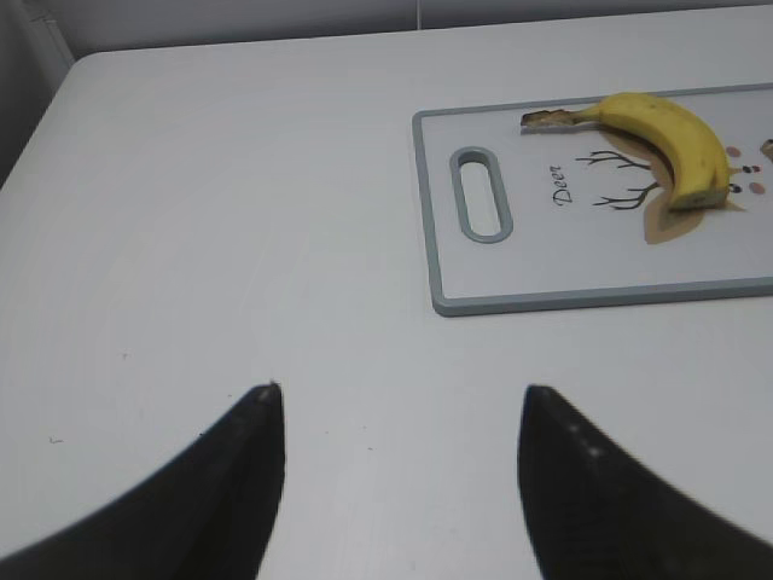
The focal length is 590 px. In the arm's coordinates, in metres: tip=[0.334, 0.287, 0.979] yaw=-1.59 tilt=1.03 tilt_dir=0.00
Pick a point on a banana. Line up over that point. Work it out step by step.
Banana: at (656, 120)
Where the gripper would land: below the image
Offset right in the image ≈ 0.201 m
Offset up in the image ≈ 0.344 m
Image right, in the arm's axes = (cos(yaw), sin(yaw)) = (cos(-1.59), sin(-1.59)) = (-0.019, -1.000)
Image up, in the arm's axes = (-sin(yaw), cos(yaw)) = (1.000, -0.019)
Move = offset right · image right + offset up · image up = 0.201 · (-0.019, -1.000) + 0.344 · (1.000, -0.019) = (0.340, -0.208) m
Target = tip + move = (0.334, 0.287) + (0.340, -0.208) = (0.674, 0.079) m
Distance to move = √(0.340² + (-0.208)²) = 0.399 m
Lined up before the move (within 0.02 m)? 0.399 ≥ 0.02, so no
